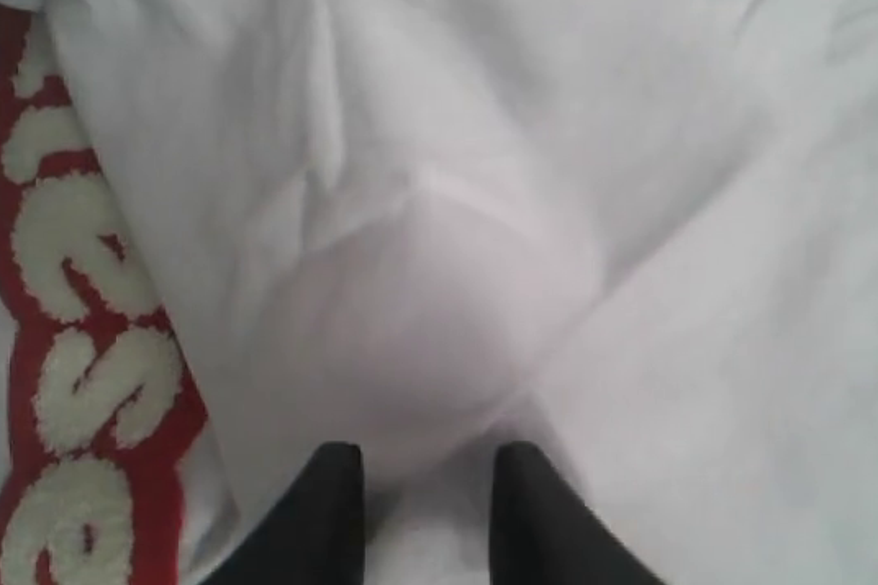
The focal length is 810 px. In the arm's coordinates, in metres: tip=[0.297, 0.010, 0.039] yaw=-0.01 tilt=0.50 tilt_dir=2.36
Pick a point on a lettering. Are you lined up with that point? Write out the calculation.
Lettering: pixel (76, 392)
Spot straight below the gripper: (500, 433)
Offset right in the image ≈ -0.113 m
Offset up in the image ≈ -0.001 m
Image right, in the arm's axes = (cos(yaw), sin(yaw)) = (cos(-0.01), sin(-0.01)) = (1.000, -0.010)
Image up, in the arm's axes = (-sin(yaw), cos(yaw)) = (0.010, 1.000)
Move = offset right × image right + offset up × image up = -0.113 × (1.000, -0.010) + (-0.001) × (0.010, 1.000) = (-0.113, 0.000) m
New position = tip + move = (0.297, 0.010) + (-0.113, 0.000) = (0.184, 0.010) m
Length of the move = √((-0.113)² + 0.000²) = 0.113 m
Lined up (within 0.02 m)? 0.113 ≥ 0.02, so no
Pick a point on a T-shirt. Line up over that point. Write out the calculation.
T-shirt: pixel (559, 163)
Spot straight below the gripper: (500, 433)
Offset right in the image ≈ 0.010 m
Offset up in the image ≈ 0.054 m
Image right, in the arm's axes = (cos(yaw), sin(yaw)) = (cos(-0.01), sin(-0.01)) = (1.000, -0.010)
Image up, in the arm's axes = (-sin(yaw), cos(yaw)) = (0.010, 1.000)
Move = offset right × image right + offset up × image up = 0.010 × (1.000, -0.010) + 0.054 × (0.010, 1.000) = (0.011, 0.054) m
New position = tip + move = (0.297, 0.010) + (0.011, 0.054) = (0.308, 0.064) m
Length of the move = √(0.011² + 0.054²) = 0.055 m
Lined up before the move (within 0.02 m)? 0.055 ≥ 0.02, so no
